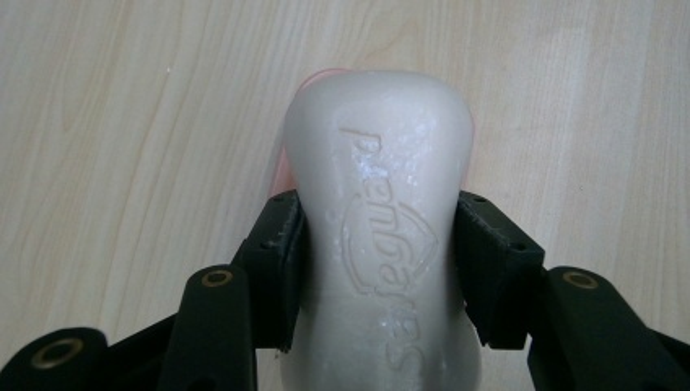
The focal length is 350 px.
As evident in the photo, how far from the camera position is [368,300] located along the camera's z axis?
0.07m

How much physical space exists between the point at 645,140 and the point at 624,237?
0.05 metres

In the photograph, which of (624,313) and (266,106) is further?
(266,106)

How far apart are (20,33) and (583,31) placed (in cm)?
32.9

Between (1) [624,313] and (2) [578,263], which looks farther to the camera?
(2) [578,263]

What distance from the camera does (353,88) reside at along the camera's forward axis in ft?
0.26

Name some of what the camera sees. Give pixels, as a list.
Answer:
- dish (285, 163)

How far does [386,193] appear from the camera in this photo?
0.07 meters

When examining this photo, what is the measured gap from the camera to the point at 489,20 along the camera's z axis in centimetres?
19.5

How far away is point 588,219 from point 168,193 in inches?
8.90

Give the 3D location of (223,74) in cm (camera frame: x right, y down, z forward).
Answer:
(-7.0, -7.0, 20.3)

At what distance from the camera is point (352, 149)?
0.249ft

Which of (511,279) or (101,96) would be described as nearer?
(511,279)

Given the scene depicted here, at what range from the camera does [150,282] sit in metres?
0.19

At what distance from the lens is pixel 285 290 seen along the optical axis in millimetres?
70

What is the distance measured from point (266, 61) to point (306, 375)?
17.7 cm

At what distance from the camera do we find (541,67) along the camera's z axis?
7.50 inches

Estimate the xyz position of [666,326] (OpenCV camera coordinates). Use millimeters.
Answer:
(158, 64, 173)
